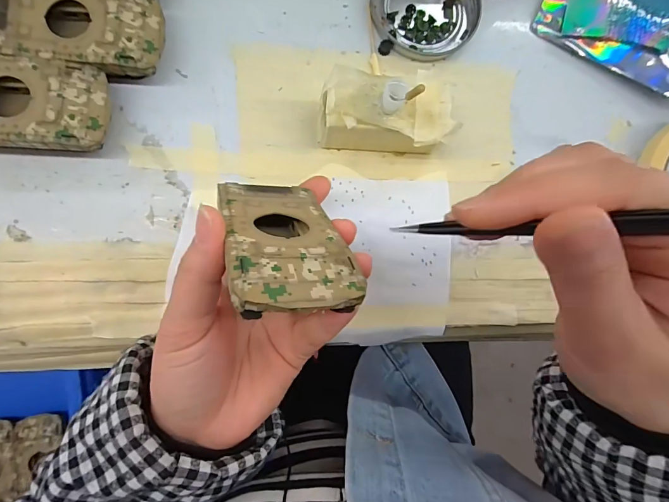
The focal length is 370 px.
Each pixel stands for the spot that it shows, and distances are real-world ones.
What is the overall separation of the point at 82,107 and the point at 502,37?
11.42 inches

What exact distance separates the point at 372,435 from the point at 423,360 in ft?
0.613

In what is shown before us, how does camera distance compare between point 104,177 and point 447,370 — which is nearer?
point 104,177

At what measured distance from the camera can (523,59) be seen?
28.6cm

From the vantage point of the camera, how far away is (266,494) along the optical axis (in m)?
0.192

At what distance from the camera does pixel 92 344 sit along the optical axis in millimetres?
217

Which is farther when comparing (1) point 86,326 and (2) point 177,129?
(2) point 177,129

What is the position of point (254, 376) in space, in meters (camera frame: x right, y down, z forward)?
(-0.041, 0.066, 0.186)

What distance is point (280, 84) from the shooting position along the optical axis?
261 mm

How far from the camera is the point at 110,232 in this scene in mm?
233

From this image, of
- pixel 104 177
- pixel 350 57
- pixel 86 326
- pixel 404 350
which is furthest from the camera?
pixel 404 350

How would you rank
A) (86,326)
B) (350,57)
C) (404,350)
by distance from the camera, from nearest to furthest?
(86,326) → (350,57) → (404,350)

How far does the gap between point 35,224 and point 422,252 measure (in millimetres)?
249

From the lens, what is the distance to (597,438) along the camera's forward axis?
162 mm

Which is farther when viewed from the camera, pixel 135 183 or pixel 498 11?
pixel 498 11

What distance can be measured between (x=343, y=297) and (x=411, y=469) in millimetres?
151

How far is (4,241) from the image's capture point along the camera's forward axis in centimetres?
22.5

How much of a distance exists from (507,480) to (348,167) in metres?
0.250

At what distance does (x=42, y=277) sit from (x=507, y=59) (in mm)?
349

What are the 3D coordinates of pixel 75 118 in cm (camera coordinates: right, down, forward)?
(-15.2, -7.6, 21.9)

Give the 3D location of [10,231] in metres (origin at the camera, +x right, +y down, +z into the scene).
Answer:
(-0.200, -0.011, 0.226)

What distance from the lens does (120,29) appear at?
0.228m

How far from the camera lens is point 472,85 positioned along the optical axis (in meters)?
0.278
